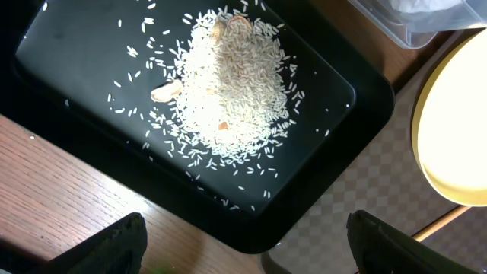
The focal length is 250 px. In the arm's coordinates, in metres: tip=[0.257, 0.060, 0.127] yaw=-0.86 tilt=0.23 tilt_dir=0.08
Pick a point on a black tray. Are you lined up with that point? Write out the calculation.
Black tray: pixel (71, 60)
Where the gripper would land: (224, 135)
Offset right in the picture ~ -0.119 m
Offset up in the picture ~ 0.064 m
Picture right, in the arm's axes = (cos(yaw), sin(yaw)) = (cos(-0.86), sin(-0.86)) = (0.652, -0.758)
Picture up, in the arm's axes = (-sin(yaw), cos(yaw)) = (0.758, 0.652)
Move = offset right * picture right + offset up * picture up = -0.119 * (0.652, -0.758) + 0.064 * (0.758, 0.652) = (-0.029, 0.132) m
Goal = tip + move = (0.257, 0.060) + (-0.029, 0.132) = (0.228, 0.192) m
Length of the move = sqrt((-0.029)**2 + 0.132**2) = 0.135 m
Lined up (within 0.02 m)? 0.135 >= 0.02, so no
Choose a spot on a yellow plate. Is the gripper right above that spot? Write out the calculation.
Yellow plate: pixel (449, 129)
Where the gripper would land: (224, 135)
Offset right in the picture ~ 0.226 m
Offset up in the picture ~ 0.002 m
Picture right, in the arm's axes = (cos(yaw), sin(yaw)) = (cos(-0.86), sin(-0.86)) = (0.652, -0.758)
Picture up, in the arm's axes = (-sin(yaw), cos(yaw)) = (0.758, 0.652)
Move = offset right * picture right + offset up * picture up = 0.226 * (0.652, -0.758) + 0.002 * (0.758, 0.652) = (0.149, -0.170) m
Goal = tip + move = (0.257, 0.060) + (0.149, -0.170) = (0.406, -0.110) m
Length of the move = sqrt(0.149**2 + (-0.170)**2) = 0.226 m
Lined up (within 0.02 m)? 0.226 >= 0.02, so no
